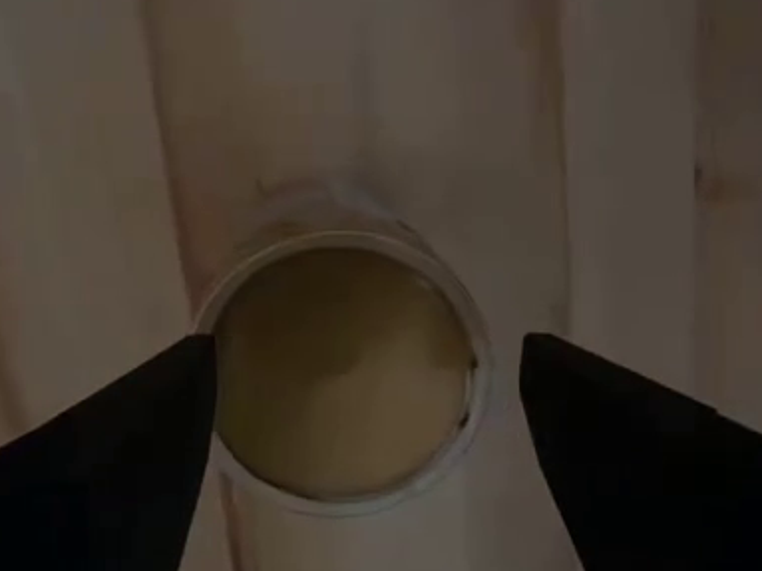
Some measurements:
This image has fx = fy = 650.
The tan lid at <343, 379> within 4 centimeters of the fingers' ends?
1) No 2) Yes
2

